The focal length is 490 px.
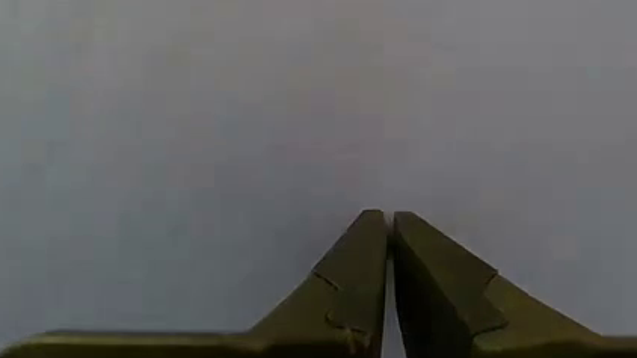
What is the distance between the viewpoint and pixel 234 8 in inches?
4.11

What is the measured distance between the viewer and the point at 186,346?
0.04 metres

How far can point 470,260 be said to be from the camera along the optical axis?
0.260ft

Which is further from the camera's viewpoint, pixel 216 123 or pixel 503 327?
pixel 216 123

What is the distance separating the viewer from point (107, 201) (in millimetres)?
99

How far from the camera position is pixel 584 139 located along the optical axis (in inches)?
4.82

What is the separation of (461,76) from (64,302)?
98 millimetres

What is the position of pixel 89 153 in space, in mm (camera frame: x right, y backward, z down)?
(-46, -100, -5)

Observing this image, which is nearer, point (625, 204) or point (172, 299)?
point (172, 299)

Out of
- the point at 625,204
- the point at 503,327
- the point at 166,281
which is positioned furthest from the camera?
the point at 625,204

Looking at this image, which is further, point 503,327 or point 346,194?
point 346,194

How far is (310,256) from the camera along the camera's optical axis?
107mm

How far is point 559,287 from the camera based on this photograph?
0.13m

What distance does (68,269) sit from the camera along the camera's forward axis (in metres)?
0.10

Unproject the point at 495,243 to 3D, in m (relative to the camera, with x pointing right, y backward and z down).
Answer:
(0.044, -0.120, 0.016)

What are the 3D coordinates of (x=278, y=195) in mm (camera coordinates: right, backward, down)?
(-8, -106, 3)

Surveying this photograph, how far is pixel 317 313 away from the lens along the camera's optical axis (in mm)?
63

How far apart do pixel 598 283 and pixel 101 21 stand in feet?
0.45

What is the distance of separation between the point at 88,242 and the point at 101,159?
0.054 feet

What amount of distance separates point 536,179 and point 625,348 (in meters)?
0.09

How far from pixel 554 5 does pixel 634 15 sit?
24 mm

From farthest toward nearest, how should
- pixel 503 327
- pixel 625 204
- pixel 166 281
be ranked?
pixel 625 204, pixel 166 281, pixel 503 327

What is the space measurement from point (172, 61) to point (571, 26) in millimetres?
97
